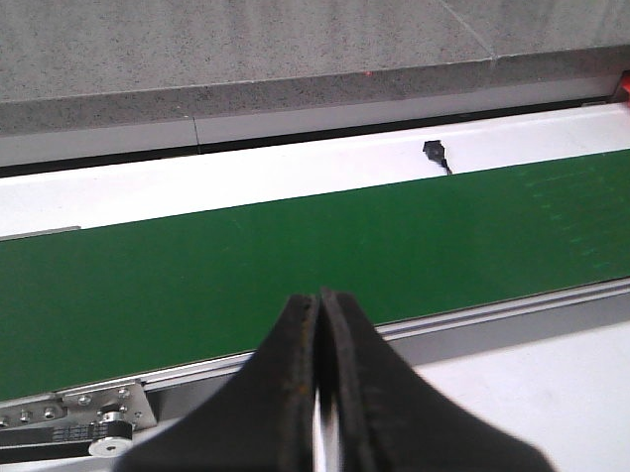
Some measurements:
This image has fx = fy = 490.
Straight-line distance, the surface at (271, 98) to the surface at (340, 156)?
11.4 cm

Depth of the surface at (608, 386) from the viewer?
40.2 cm

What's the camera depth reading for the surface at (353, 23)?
66.0 cm

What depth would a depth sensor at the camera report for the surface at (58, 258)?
40.3 cm

